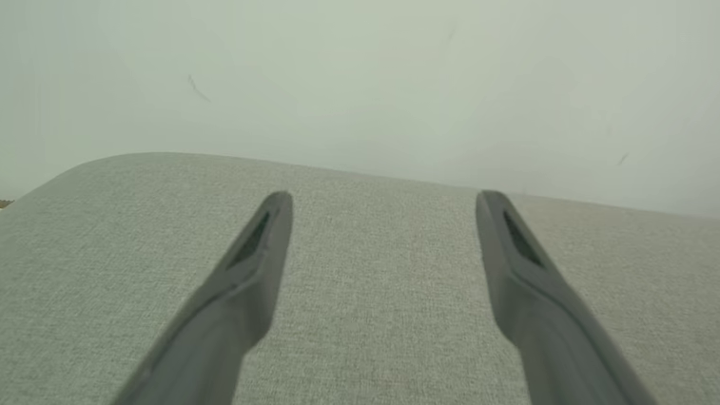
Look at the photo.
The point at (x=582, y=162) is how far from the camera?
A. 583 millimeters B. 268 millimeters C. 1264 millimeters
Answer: A
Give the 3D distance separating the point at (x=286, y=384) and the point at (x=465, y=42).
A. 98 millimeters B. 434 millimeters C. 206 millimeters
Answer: B
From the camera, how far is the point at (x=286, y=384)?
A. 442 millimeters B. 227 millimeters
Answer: B
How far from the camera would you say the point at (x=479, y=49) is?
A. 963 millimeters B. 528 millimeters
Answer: B
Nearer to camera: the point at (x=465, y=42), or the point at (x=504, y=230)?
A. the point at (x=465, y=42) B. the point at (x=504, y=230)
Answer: B
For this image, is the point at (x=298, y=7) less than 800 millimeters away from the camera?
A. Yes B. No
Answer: A
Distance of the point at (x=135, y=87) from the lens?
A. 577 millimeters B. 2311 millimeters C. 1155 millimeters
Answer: A
